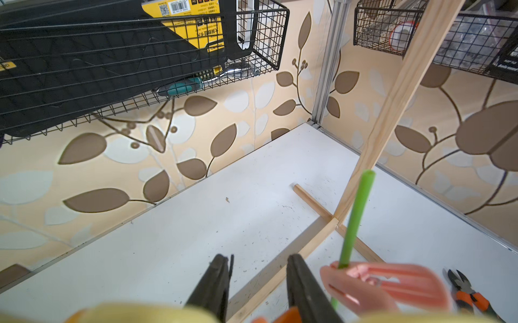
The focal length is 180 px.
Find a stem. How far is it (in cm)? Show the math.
Location: (441, 89)
Endpoints: (442, 88), (462, 122)
Apparent size = √((462 - 442)² + (122 - 88)²) = 39 px
True size ≈ 9.4 cm
Depth = focal length × true size / apparent size = 180 × 9.4 / 39 = 43.4 cm
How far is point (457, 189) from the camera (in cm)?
50.7
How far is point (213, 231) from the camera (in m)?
0.452
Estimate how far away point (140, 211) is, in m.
0.507
